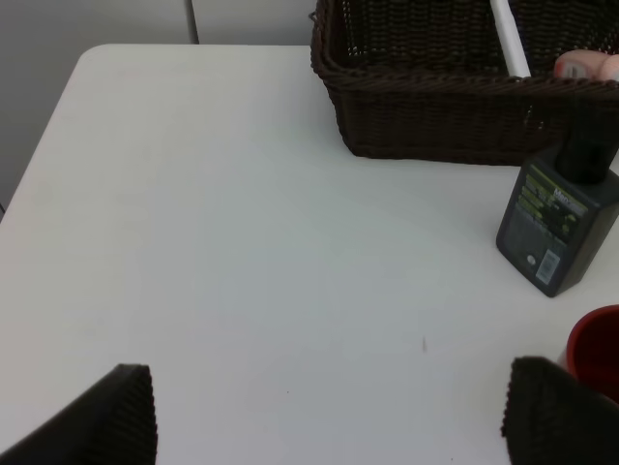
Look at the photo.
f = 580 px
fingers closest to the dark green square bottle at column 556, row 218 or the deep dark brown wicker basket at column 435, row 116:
dark green square bottle
